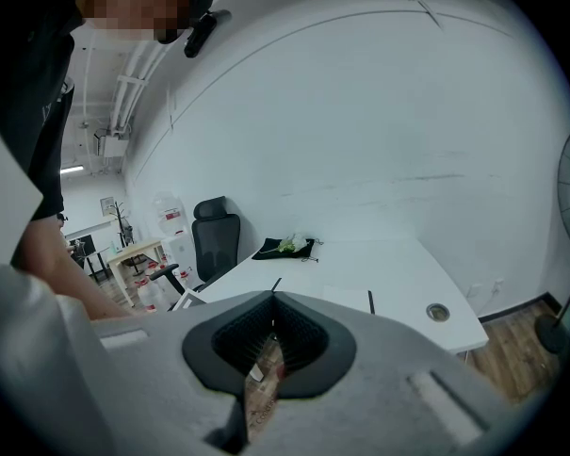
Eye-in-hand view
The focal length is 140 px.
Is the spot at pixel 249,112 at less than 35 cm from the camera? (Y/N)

N.

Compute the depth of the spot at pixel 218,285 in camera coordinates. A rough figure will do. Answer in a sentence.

From where the picture was taken, the spot at pixel 218,285 is about 56 cm away.

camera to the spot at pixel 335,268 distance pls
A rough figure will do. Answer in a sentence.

From the viewpoint of this photo, the spot at pixel 335,268 is 55 cm away.

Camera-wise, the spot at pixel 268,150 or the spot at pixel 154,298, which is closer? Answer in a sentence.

In the depth comparison of the spot at pixel 268,150 and the spot at pixel 154,298, the closer one is the spot at pixel 268,150.

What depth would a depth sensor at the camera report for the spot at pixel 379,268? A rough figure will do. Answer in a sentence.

The estimated depth of the spot at pixel 379,268 from the camera is 47 cm.

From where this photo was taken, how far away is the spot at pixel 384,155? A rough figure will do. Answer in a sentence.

Along the camera's viewing axis, the spot at pixel 384,155 is 56 cm out.

